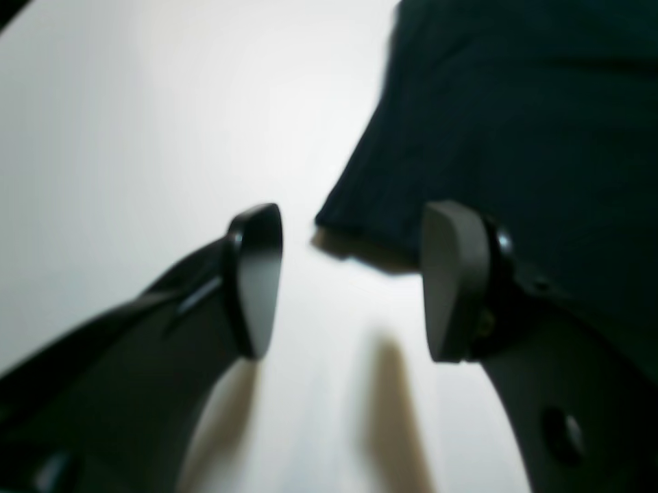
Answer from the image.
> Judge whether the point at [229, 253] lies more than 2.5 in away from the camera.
yes
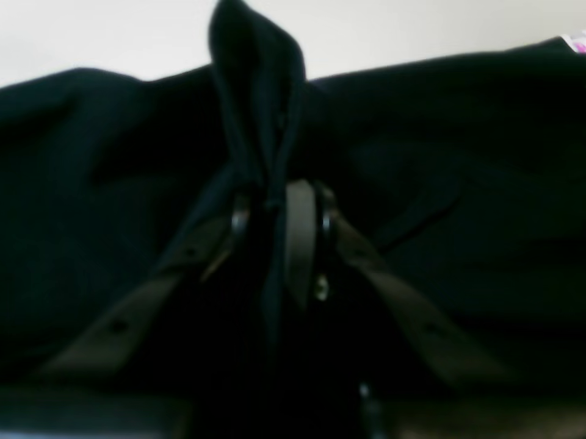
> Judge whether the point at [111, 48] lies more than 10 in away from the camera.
no
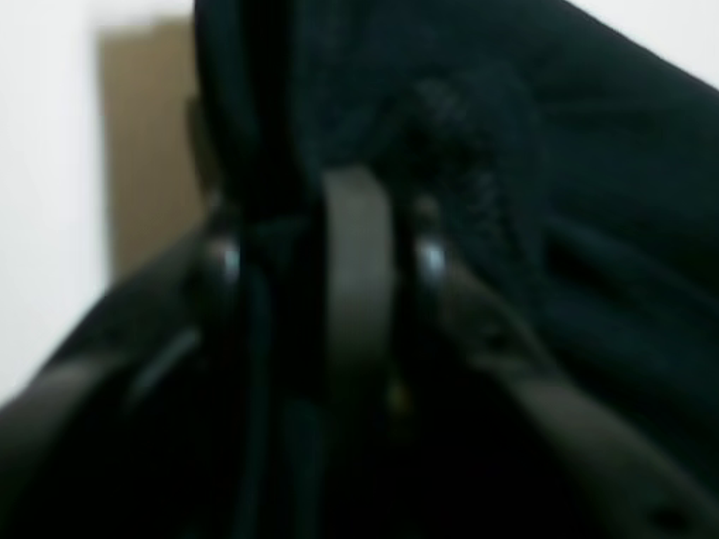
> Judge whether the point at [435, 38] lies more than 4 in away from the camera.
yes
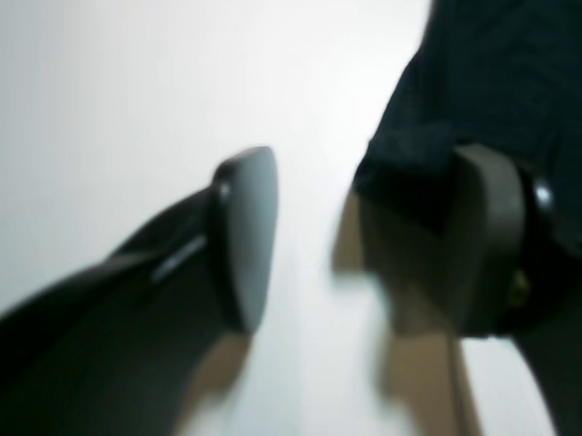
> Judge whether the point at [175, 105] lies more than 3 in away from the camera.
yes
